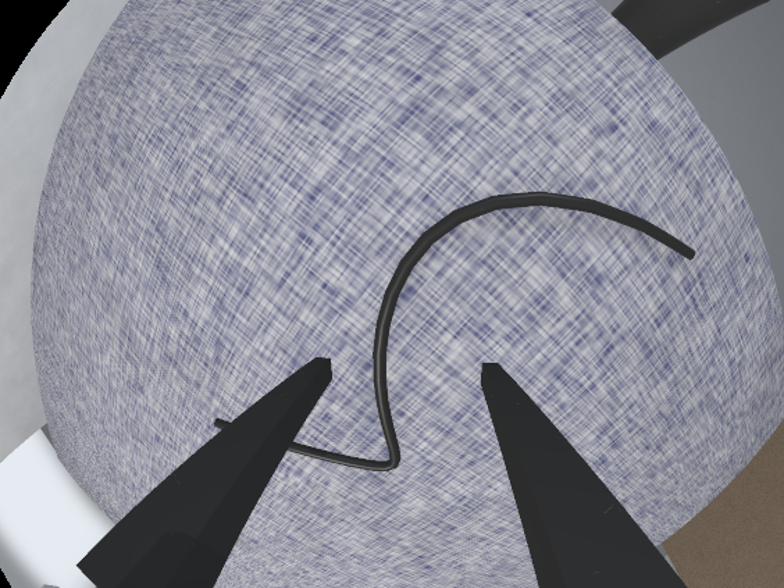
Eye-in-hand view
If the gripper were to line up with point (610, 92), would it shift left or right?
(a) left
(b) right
(b)
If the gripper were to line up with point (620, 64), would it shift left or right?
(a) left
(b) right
(b)
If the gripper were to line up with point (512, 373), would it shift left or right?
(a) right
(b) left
(a)
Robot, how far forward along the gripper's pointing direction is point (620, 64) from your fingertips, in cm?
1.6 cm.
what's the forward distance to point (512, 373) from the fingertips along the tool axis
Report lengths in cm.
2.4 cm.
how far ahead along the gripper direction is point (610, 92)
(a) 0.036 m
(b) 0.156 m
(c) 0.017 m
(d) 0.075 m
(c)
